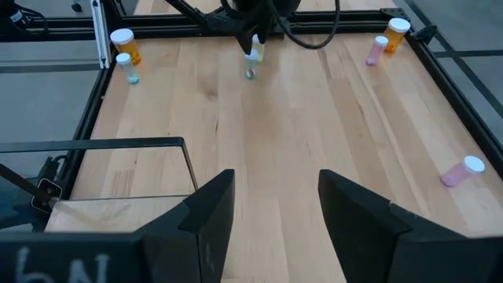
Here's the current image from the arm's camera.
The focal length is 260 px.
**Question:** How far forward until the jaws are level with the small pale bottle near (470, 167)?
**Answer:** 24.0 cm.

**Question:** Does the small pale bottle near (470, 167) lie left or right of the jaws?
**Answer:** Right.

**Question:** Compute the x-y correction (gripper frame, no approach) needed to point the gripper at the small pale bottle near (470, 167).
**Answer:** Right: 31.2 cm / down: 11.4 cm.

